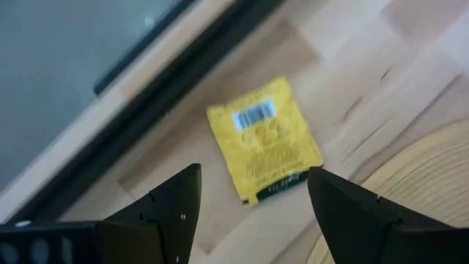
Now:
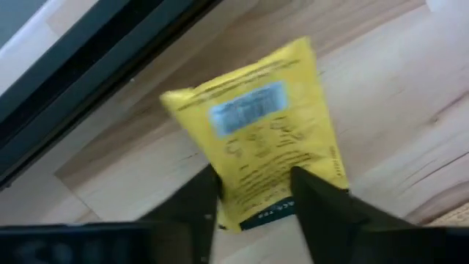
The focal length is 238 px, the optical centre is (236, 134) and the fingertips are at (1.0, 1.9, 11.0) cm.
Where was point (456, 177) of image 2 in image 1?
[368, 151]
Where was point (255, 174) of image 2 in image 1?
[263, 158]
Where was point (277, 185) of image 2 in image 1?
[279, 166]
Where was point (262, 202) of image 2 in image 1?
[270, 179]
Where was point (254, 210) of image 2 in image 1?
[264, 185]
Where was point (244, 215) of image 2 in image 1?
[257, 188]
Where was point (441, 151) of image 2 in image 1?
[355, 136]
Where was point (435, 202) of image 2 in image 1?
[363, 168]
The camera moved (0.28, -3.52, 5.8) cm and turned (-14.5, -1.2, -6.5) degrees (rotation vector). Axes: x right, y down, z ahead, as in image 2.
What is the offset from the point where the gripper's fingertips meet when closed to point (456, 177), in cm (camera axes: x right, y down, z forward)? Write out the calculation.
In image 1: (368, 151)
Lens distortion: small
Corrected for the turn = (368, 151) rotated by (14.5, 1.2, 6.5) degrees = (376, 106)
Disparity in x = 376 − 456 = -80 px
Pixels from centre = 376 − 236 = 140 px
Depth = (focal length × move right − pixels from centre × move ahead) / disparity = (238 × 0.28 − 140 × 5.8) / (-80) = (66.64 − 812) / (-80) = -745.36 / (-80) = 9.3 cm
Right of the camera = (x − centre x) × depth / focal length = (456 − 236) × 9.3 / 238 = 8.6 cm
Down from the camera = (y − centre y) × depth / focal length = (177 − 134) × 9.3 / 238 = 1.7 cm
Offset = (right, down, depth) − fingertips = (8.6, 1.7, 9.3) − (1.0, 1.9, 11.0) = (7.6, -0.2, -1.7) cm
Would closing now pinch that exact spot? no
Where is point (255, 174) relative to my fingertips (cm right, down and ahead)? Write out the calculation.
In image 1: (263, 158)
Lens distortion: small
Corrected for the turn = (263, 158) rotated by (14.5, 1.2, 6.5) degrees = (269, 101)
Disparity in y = 101 − 174 = -73 px
Pixels from centre = 101 − 134 = -33 px
Depth = (focal length × move down − pixels from centre × move ahead) / disparity = (238 × (-3.52) − (-33) × 5.8) / (-73) = (-837.76 − (-191.4)) / (-73) = -646.36 / (-73) = 8.9 cm
Right of the camera = (x − centre x) × depth / focal length = (255 − 236) × 8.9 / 238 = 0.7 cm
Down from the camera = (y − centre y) × depth / focal length = (174 − 134) × 8.9 / 238 = 1.5 cm
Offset = (right, down, depth) − fingertips = (0.7, 1.5, 8.9) − (1.0, 1.9, 11.0) = (-0.3, -0.4, -2.1) cm
Would closing now pinch that exact spot? maybe
